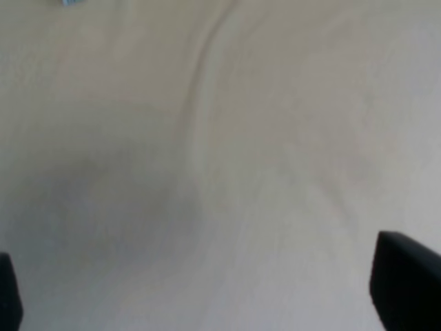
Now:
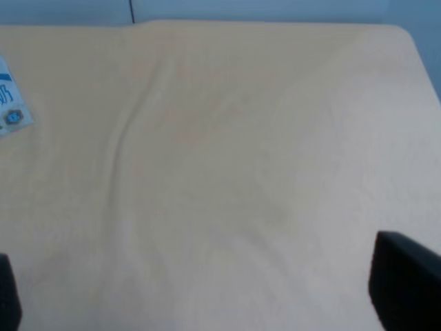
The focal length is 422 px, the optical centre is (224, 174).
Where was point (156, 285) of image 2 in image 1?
[215, 206]
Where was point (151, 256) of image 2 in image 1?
[216, 175]
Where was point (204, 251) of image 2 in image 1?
[272, 184]
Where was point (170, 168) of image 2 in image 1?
[257, 80]
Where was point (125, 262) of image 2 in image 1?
[189, 173]
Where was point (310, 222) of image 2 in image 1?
[397, 183]
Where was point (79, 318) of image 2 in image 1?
[134, 218]
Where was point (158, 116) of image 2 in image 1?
[257, 11]
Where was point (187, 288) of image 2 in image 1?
[246, 218]
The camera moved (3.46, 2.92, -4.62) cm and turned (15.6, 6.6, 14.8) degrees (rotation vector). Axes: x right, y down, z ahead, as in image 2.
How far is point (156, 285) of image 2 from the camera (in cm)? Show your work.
Match in image 1: (215, 206)
Lens distortion: small
Corrected for the turn = (215, 206) rotated by (-15.6, -6.6, -14.8) degrees = (189, 335)
Parallax in y = 335 − 285 = 50 px
Pixels from centre = 335 − 174 = 161 px
Depth = (focal length × move down − pixels from centre × move ahead) ÷ parallax = (422 × 2.92 − 161 × (-4.62)) ÷ 50 = (1232.24 − (-743.82)) ÷ 50 = 1976.06 ÷ 50 = 39.5 cm
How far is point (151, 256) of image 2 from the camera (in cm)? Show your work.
Match in image 1: (216, 175)
Lens distortion: small
Corrected for the turn = (216, 175) rotated by (-15.6, -6.6, -14.8) degrees = (182, 301)
Parallax in y = 301 − 256 = 45 px
Pixels from centre = 301 − 174 = 127 px
Depth = (focal length × move down − pixels from centre × move ahead) ÷ parallax = (422 × 2.92 − 127 × (-4.62)) ÷ 45 = (1232.24 − (-586.74)) ÷ 45 = 1818.98 ÷ 45 = 40.4 cm
